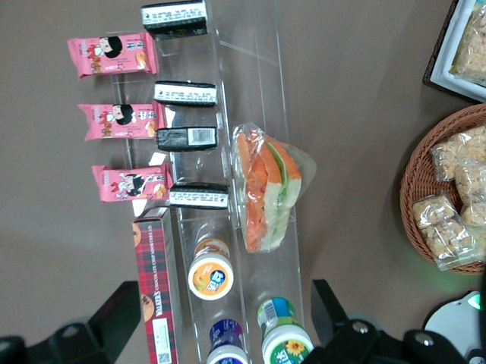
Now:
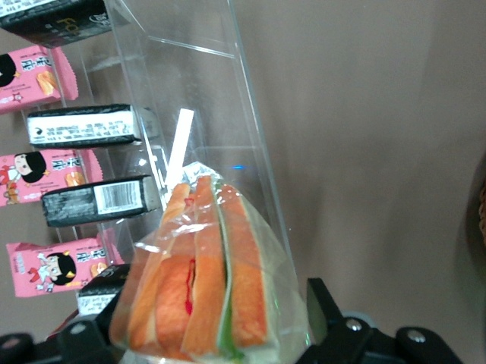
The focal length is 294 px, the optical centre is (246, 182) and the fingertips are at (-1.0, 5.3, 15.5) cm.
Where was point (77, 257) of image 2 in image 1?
[146, 178]
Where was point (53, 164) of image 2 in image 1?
[138, 114]
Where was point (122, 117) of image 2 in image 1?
[210, 91]
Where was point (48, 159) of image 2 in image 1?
[135, 110]
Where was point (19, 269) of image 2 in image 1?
[105, 182]
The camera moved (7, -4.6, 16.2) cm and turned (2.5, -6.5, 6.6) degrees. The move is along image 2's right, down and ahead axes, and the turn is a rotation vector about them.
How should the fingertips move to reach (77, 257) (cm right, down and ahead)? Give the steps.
In image 1: (146, 178)
Lens distortion: small
Without the rotation = (146, 178) rotated by (-2.5, 6.5, -6.6) degrees = (183, 200)
Shift in x = 183 − 77 = 106 px
Pixels from centre = 183 − 246 = -63 px
Depth = (focal length × move right − pixels from centre × move ahead) ÷ shift = (294 × 7 − (-63) × 16.2) ÷ 106 = (2058 − (-1020.6)) ÷ 106 = 3078.6 ÷ 106 = 29.0 cm
Right of the camera ≈ -16.9 cm
Down from the camera ≈ 7.5 cm
Offset = (right, down, depth) − fingertips = (-16.9, 7.5, 29.0) − (-1.0, 5.3, 15.5) = (-15.9, 2.2, 13.5) cm
Is that point where the fingertips would close? no
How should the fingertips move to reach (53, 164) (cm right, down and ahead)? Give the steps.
In image 1: (138, 114)
Lens distortion: small
Without the rotation = (138, 114) rotated by (-2.5, 6.5, -6.6) degrees = (169, 140)
Shift in x = 169 − 53 = 116 px
Pixels from centre = 169 − 246 = -77 px
Depth = (focal length × move right − pixels from centre × move ahead) ÷ shift = (294 × 7 − (-77) × 16.2) ÷ 116 = (2058 − (-1247.4)) ÷ 116 = 3305.4 ÷ 116 = 28.5 cm
Right of the camera ≈ -19.0 cm
Down from the camera ≈ -1.8 cm
Offset = (right, down, depth) − fingertips = (-19.0, -1.8, 28.5) − (-1.0, 5.3, 15.5) = (-18.0, -7.1, 13.0) cm
Is that point where the fingertips would close? no
